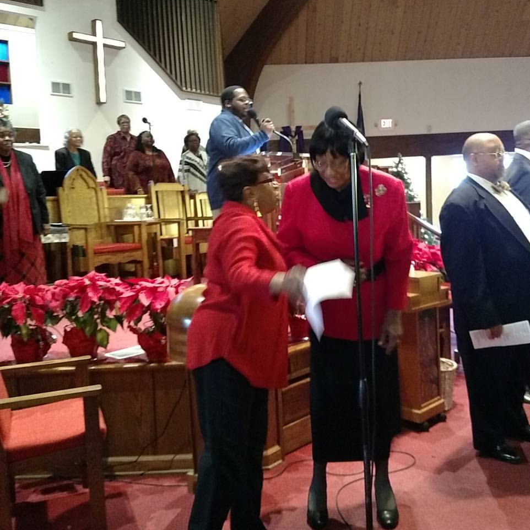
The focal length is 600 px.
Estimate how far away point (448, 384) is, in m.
2.963
